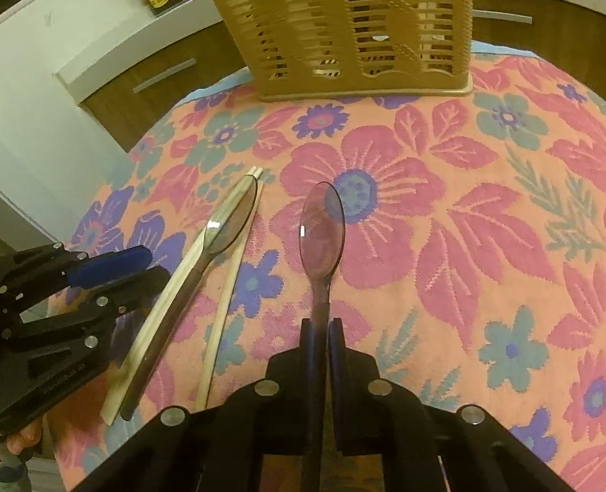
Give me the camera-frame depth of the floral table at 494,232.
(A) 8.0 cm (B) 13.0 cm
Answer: B
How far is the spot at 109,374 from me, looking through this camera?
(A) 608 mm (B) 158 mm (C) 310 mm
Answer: B
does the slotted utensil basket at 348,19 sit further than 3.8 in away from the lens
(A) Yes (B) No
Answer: A
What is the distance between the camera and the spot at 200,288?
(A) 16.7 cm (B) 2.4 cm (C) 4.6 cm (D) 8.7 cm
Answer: A
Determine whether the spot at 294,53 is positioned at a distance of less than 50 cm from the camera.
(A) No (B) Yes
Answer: B
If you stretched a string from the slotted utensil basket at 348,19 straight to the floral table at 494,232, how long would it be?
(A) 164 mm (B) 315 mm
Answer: A
